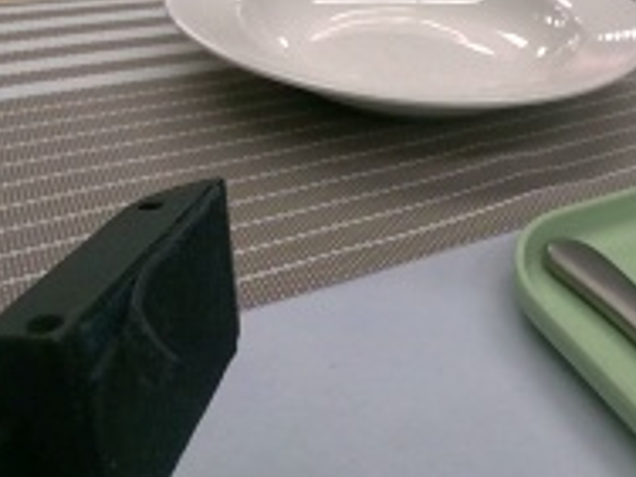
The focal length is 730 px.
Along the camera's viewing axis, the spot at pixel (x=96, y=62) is 33.7 centimetres out.
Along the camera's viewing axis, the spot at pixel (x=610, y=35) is 29.9 centimetres out.
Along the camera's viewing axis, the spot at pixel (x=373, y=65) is 32.5 centimetres out.
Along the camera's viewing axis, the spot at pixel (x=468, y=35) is 35.6 centimetres out.
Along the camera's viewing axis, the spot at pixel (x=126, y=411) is 7.5 centimetres out.
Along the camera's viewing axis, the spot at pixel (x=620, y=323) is 19.6 centimetres out.
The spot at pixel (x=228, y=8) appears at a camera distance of 31.7 centimetres.
